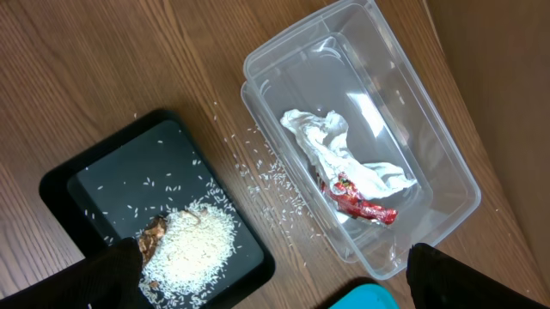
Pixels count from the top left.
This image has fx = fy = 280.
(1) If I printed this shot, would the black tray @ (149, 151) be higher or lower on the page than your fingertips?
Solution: higher
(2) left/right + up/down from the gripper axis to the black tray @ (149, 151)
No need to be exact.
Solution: left by 7 in and down by 4 in
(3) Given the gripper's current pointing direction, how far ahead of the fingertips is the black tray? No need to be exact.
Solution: about 11 in
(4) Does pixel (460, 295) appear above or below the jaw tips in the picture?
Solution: below
